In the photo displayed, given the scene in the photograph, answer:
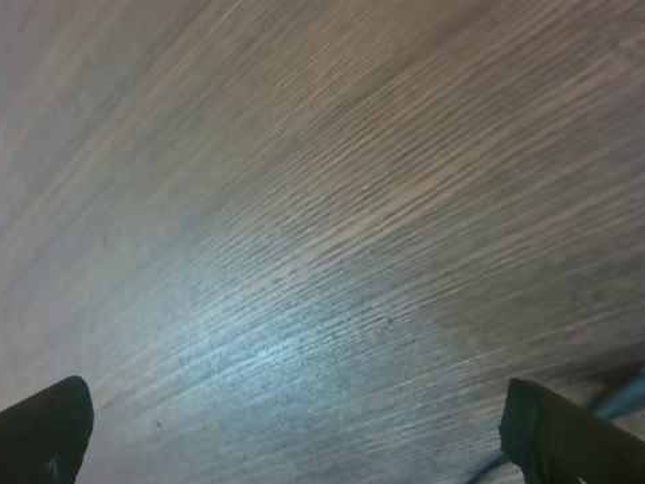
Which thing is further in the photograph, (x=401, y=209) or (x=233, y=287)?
(x=233, y=287)

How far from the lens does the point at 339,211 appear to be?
0.172m

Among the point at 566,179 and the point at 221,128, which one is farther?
the point at 221,128

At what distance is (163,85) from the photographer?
0.764 feet

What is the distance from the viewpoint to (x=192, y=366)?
0.204 m

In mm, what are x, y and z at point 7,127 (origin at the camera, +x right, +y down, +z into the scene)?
(-244, -89, 324)

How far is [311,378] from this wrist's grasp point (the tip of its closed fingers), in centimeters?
7.9

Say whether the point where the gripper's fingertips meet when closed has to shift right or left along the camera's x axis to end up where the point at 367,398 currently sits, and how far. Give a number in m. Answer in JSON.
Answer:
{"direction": "right", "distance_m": 0.021}

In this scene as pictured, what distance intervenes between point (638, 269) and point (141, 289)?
211mm

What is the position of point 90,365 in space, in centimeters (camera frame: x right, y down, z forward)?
(-13.4, 7.1, 24.5)

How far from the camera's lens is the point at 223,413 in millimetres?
192

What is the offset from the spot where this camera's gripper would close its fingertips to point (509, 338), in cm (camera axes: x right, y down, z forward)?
(6.2, -0.5, 4.3)

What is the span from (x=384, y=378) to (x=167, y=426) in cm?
11.9

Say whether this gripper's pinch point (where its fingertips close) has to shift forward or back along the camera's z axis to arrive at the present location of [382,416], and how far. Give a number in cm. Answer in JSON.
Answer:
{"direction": "forward", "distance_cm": 6.1}

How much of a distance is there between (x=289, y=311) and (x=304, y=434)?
0.049 metres

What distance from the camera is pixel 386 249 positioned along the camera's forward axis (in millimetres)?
160

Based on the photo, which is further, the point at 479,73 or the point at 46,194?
the point at 46,194

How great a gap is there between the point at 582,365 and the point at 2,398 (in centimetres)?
35.1

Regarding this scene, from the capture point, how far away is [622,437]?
2.73 inches

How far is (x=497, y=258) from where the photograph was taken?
0.141 metres

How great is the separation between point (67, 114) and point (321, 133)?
20.1 cm

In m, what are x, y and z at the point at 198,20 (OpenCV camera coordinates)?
(-0.065, -0.115, 0.222)

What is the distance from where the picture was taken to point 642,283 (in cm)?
12.2

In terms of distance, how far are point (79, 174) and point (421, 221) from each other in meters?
0.222

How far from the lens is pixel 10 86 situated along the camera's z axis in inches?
12.92

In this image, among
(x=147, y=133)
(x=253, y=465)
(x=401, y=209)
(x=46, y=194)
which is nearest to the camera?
(x=401, y=209)

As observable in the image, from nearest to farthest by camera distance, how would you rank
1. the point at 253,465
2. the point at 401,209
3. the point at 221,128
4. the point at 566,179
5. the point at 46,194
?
the point at 566,179 → the point at 401,209 → the point at 253,465 → the point at 221,128 → the point at 46,194
